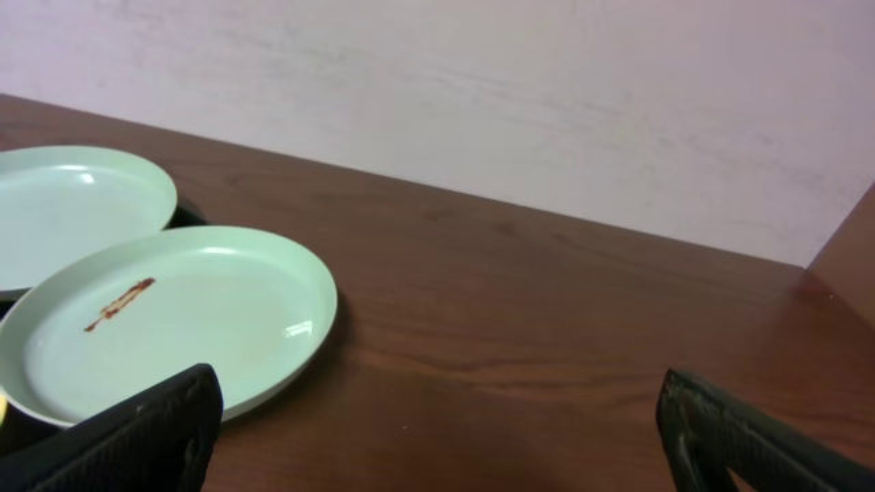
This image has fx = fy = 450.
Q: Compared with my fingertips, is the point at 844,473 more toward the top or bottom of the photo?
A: bottom
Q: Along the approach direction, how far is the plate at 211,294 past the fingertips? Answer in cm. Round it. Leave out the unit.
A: 20
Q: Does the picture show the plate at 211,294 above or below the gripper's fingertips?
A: above
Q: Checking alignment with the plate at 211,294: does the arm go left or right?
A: left
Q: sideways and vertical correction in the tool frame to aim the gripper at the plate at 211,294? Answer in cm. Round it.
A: 16 to the left, 9 down
